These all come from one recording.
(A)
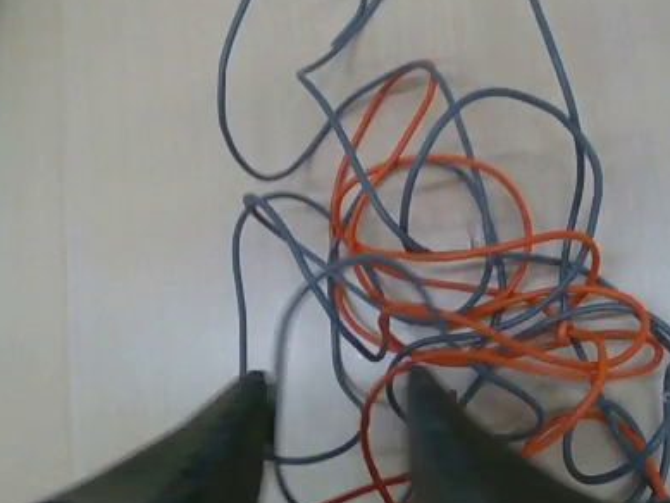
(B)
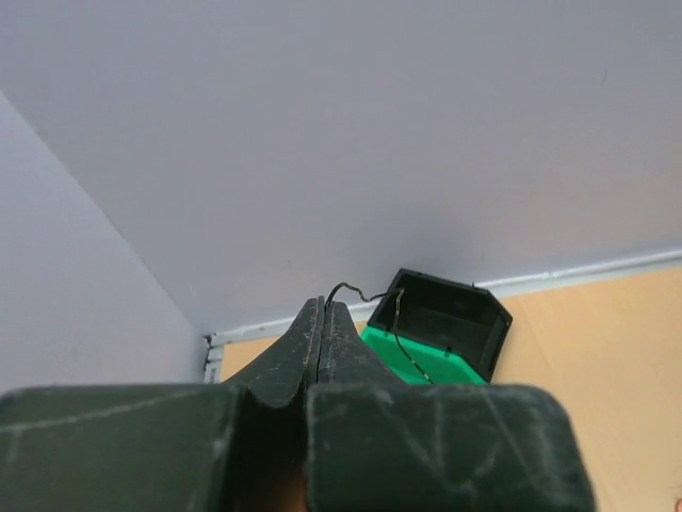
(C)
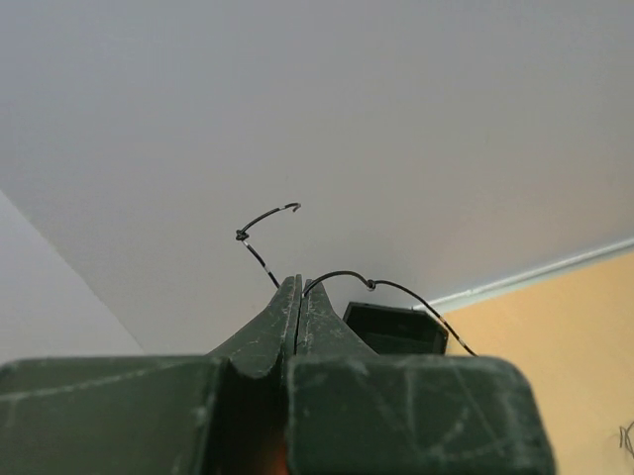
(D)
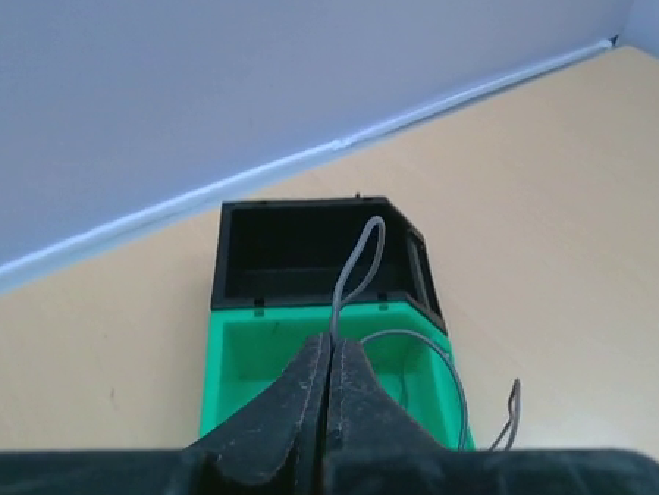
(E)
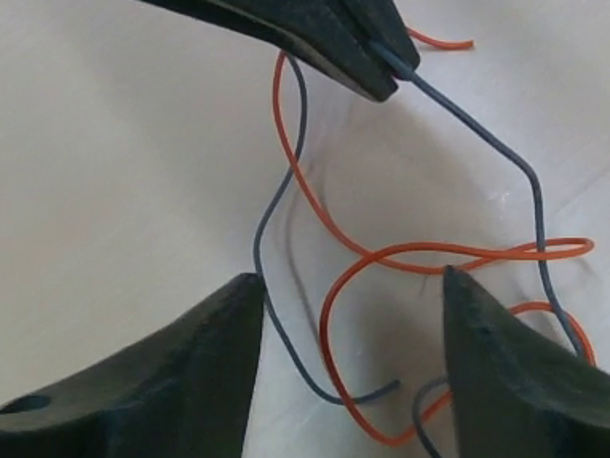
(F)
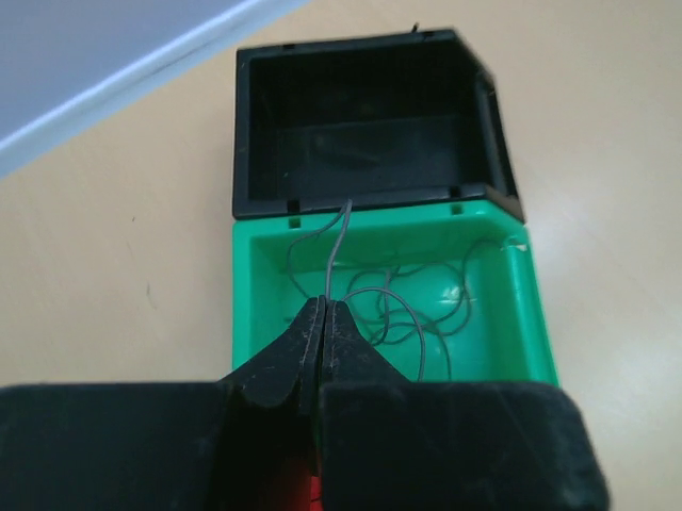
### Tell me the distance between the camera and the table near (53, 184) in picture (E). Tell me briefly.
Around 0.241 m.

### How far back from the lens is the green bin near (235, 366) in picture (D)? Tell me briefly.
About 0.429 m.

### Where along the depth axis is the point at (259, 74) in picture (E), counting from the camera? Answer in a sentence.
That's 0.221 m.

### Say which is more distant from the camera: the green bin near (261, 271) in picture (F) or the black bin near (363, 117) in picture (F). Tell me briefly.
the black bin

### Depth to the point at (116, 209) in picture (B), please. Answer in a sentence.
It's about 0.559 m away.

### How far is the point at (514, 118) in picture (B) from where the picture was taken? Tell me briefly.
0.504 m, roughly.

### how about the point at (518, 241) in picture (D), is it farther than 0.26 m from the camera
Yes.

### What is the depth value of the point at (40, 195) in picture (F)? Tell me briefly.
Estimated at 0.331 m.

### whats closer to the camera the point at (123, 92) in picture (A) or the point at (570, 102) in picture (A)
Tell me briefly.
Closer: the point at (570, 102) in picture (A)

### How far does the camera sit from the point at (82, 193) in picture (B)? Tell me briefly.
0.526 m, roughly.

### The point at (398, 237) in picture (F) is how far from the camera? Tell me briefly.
Somewhere near 0.243 m.

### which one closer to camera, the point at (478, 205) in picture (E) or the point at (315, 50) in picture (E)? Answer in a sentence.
That would be the point at (315, 50) in picture (E).

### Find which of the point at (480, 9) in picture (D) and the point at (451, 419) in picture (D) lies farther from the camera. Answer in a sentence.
I think the point at (480, 9) in picture (D).

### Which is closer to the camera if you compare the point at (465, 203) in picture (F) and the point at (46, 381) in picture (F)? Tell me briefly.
Closer: the point at (465, 203) in picture (F)

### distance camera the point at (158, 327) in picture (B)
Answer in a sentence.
The depth is 0.630 m.

